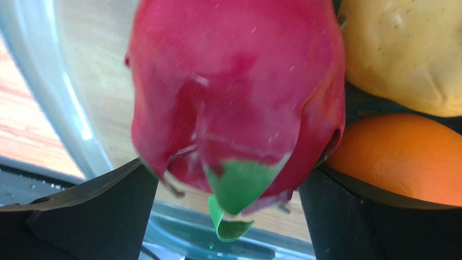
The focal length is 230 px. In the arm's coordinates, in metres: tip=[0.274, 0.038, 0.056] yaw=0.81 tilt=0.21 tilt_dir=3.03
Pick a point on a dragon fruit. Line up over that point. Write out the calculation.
Dragon fruit: at (235, 62)
Spot straight below the gripper: (234, 113)
Offset right in the image ≈ 0.007 m
Offset up in the image ≈ 0.075 m
Image right, in the arm's axes = (cos(yaw), sin(yaw)) = (cos(0.81), sin(0.81)) = (0.689, 0.724)
Image up, in the arm's axes = (-sin(yaw), cos(yaw)) = (-0.724, 0.689)
Move = offset right × image right + offset up × image up = 0.007 × (0.689, 0.724) + 0.075 × (-0.724, 0.689) = (-0.049, 0.057) m
New position = tip + move = (0.274, 0.038) + (-0.049, 0.057) = (0.225, 0.095) m
Length of the move = √((-0.049)² + 0.057²) = 0.075 m
Lined up already (within 0.02 m)? 0.075 ≥ 0.02, so no
